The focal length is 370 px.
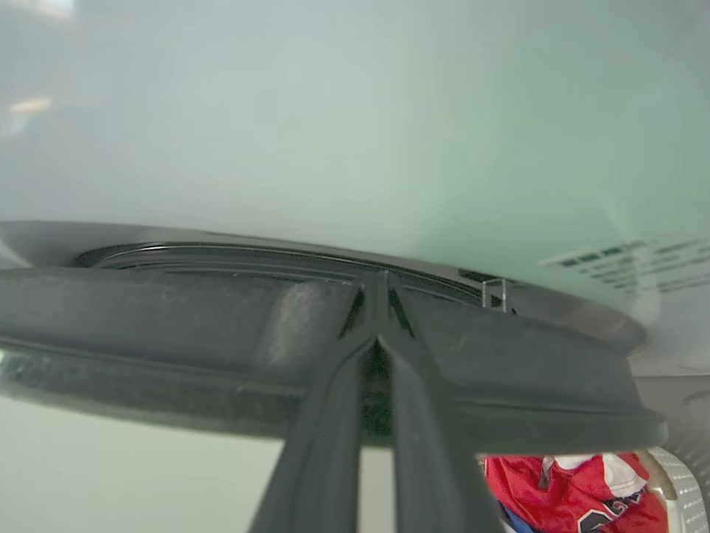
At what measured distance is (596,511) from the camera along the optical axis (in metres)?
0.441

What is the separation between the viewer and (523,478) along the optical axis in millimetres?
494

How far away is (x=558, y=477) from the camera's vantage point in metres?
0.483

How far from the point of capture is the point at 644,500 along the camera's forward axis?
429mm

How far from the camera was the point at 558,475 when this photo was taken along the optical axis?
1.586 feet

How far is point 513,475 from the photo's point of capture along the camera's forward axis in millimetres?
501
